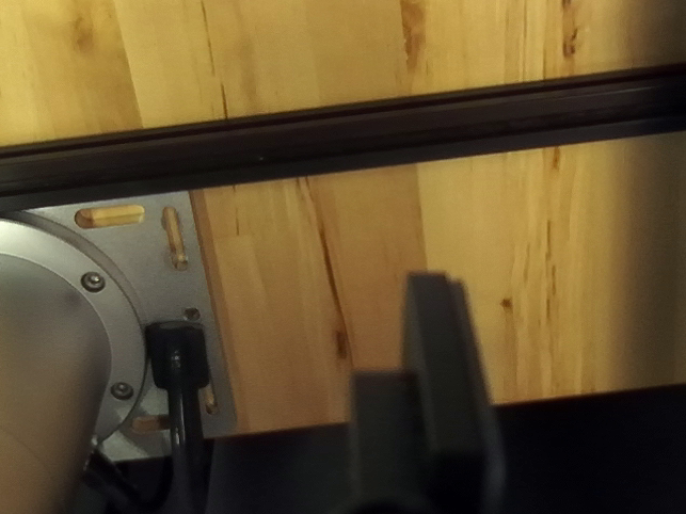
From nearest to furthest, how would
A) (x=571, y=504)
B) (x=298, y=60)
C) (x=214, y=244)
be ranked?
(x=298, y=60), (x=214, y=244), (x=571, y=504)

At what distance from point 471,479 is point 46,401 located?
311 mm

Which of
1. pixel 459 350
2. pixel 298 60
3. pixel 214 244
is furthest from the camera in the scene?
pixel 214 244

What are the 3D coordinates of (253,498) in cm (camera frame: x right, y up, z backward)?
(-4.6, -12.3, -56.8)

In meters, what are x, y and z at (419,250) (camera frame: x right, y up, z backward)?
(0.032, 0.002, -0.477)

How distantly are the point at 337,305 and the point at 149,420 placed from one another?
0.337 ft

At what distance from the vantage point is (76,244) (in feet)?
1.527

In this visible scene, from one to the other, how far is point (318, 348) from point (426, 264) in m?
0.062

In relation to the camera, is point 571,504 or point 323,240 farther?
point 571,504

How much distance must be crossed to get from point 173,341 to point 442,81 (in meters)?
0.158

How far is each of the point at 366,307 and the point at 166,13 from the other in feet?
0.488

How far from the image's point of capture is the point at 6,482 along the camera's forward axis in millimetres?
352

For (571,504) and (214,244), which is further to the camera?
(571,504)

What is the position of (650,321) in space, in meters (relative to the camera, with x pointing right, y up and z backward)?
(0.135, -0.029, -0.500)

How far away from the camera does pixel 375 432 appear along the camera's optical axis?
0.405 ft

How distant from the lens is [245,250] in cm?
47.5

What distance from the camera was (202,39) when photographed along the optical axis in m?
0.436

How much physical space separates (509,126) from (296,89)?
0.085m

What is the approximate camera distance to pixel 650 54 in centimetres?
44.2

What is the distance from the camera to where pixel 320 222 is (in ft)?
1.543

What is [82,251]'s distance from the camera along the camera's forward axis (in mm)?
465

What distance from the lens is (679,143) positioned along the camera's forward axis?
46.1 cm

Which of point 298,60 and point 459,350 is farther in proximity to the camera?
point 298,60
